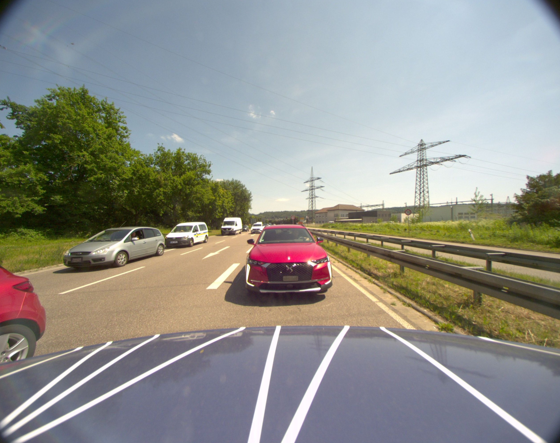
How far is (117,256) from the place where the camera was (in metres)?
7.70

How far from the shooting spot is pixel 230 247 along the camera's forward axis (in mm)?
14231

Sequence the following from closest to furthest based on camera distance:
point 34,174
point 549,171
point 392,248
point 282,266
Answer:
point 282,266 → point 392,248 → point 34,174 → point 549,171

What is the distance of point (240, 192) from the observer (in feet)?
171

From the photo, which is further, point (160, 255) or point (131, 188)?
point (131, 188)

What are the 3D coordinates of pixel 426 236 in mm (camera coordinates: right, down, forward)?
(16116, 1629, 22424)

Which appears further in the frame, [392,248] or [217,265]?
[392,248]

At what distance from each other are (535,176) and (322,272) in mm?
32878

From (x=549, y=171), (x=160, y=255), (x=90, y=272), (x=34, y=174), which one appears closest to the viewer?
(x=90, y=272)

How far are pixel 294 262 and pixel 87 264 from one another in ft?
25.1

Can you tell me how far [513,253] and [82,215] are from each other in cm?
3374

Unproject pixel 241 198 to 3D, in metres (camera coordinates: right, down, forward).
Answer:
(-11.43, -6.66, 58.69)

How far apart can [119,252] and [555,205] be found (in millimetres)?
31653

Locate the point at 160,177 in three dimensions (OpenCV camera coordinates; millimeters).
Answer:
(-11730, -4255, 19722)

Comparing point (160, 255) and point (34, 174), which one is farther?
point (34, 174)

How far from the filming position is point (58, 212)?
70.3 ft

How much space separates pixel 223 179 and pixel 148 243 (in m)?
49.4

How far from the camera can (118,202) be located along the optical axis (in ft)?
89.4

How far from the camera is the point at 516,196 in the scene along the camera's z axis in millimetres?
21981

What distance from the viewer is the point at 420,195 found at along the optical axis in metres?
56.3

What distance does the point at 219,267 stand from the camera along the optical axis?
7.89 m

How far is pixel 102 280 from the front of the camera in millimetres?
6418

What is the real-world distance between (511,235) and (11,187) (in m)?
38.8
